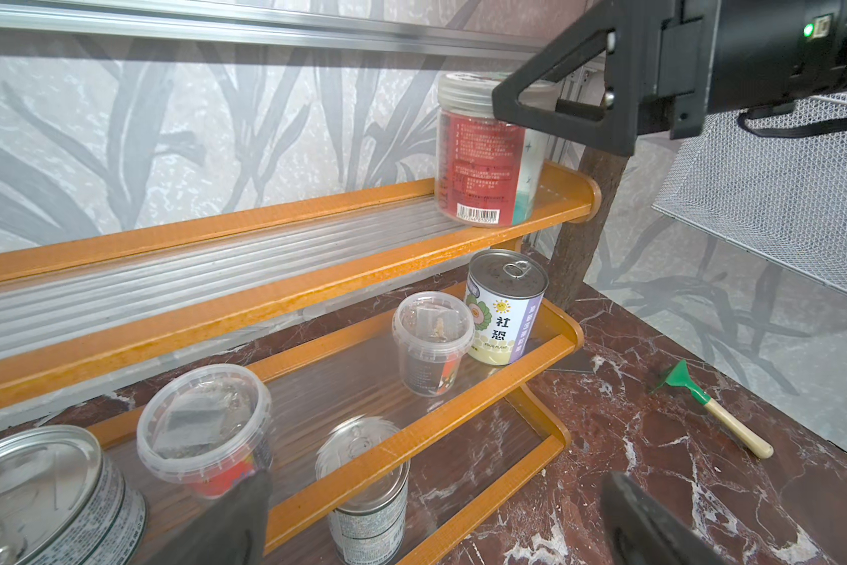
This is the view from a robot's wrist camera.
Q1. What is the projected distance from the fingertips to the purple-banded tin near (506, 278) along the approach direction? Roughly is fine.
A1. 23 cm

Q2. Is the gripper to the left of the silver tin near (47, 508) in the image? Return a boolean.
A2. false

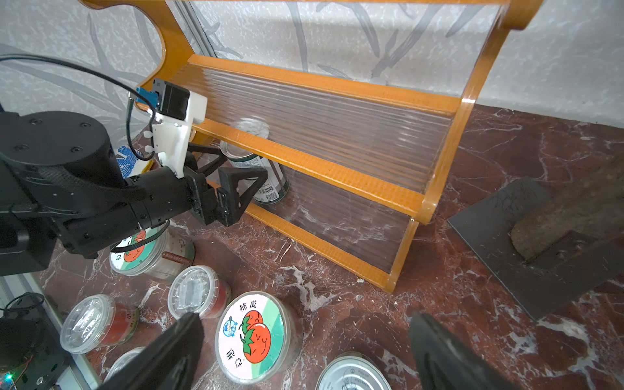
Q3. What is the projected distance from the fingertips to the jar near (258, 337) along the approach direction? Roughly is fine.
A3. 9 cm

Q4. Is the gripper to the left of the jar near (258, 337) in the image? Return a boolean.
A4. false

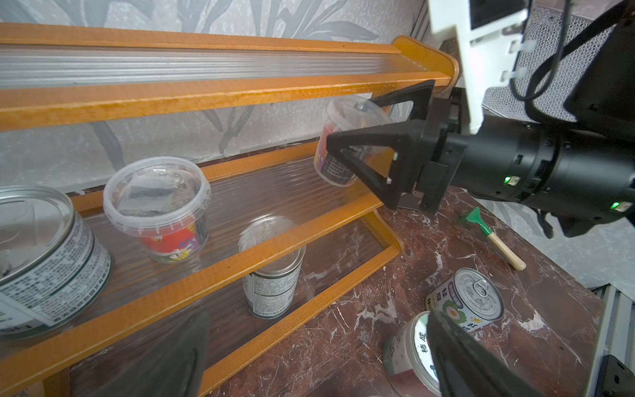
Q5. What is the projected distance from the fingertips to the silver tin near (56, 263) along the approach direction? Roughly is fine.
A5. 4 cm

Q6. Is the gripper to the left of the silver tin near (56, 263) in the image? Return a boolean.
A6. false

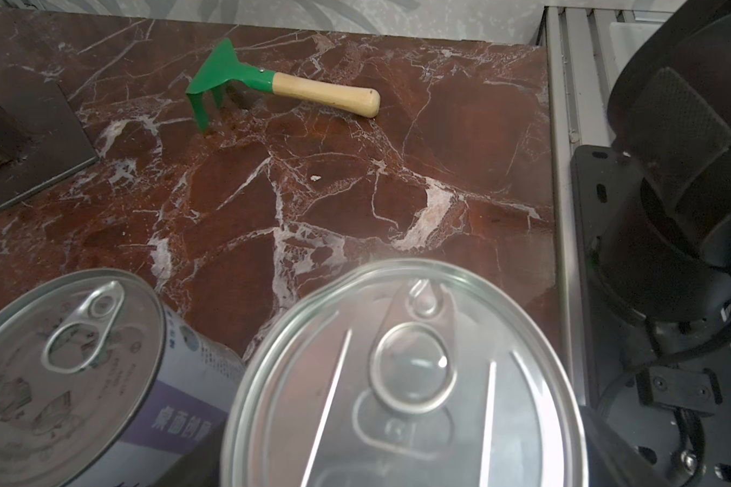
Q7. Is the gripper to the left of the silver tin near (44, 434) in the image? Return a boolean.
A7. false

